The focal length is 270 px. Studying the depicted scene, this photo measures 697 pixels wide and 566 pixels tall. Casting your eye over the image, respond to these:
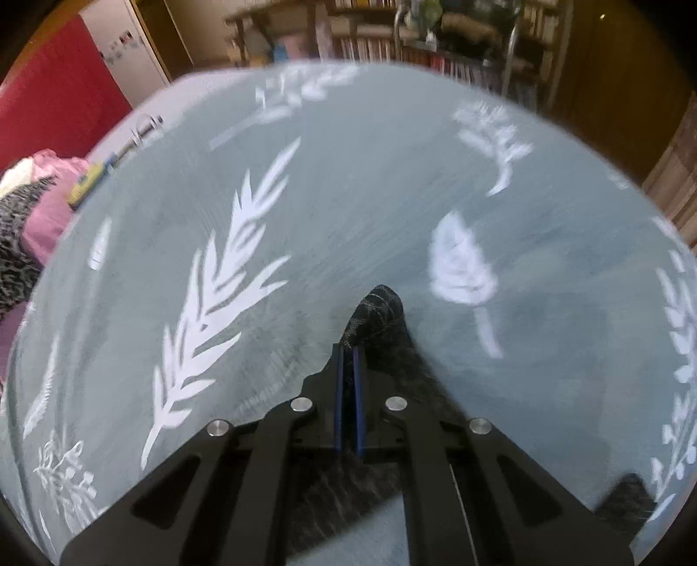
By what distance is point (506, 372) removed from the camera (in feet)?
0.434

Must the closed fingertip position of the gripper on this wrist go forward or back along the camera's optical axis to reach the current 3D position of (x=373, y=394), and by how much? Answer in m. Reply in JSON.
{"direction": "back", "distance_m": 0.043}

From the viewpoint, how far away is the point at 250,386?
154mm

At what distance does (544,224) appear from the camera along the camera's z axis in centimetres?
16.7

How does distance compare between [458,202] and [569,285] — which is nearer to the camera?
[569,285]

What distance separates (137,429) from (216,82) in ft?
5.032

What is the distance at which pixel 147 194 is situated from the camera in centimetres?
25.3

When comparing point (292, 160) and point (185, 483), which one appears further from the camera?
point (292, 160)

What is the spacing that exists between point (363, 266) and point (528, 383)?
0.433 ft

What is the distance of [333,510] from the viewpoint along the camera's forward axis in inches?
4.20

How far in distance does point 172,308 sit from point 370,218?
17.8 cm

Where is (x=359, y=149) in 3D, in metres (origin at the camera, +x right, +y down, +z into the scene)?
(0.012, -0.128, 0.230)

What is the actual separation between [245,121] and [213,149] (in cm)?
5.7

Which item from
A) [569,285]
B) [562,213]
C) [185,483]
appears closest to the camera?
[185,483]

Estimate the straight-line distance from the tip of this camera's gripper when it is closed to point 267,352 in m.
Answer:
0.062

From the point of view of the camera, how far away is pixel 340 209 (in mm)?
202

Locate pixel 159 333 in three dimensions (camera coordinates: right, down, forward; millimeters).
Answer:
(-157, 41, 182)

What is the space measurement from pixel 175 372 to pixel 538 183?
0.340m

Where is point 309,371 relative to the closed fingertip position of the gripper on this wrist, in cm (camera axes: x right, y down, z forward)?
(-2.3, 1.5, 2.5)

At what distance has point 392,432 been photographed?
0.069 meters

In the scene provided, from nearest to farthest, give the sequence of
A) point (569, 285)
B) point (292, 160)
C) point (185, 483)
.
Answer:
point (185, 483) < point (569, 285) < point (292, 160)

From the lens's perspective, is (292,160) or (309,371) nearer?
(309,371)

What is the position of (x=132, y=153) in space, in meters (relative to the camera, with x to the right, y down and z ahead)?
(-0.339, -0.208, 0.285)

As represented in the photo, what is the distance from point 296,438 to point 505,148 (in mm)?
286

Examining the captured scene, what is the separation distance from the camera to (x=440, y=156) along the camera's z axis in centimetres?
21.2

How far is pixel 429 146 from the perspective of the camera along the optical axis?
21.9 cm

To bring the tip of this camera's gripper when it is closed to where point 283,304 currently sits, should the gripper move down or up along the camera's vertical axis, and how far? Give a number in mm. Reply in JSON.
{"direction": "up", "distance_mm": 24}
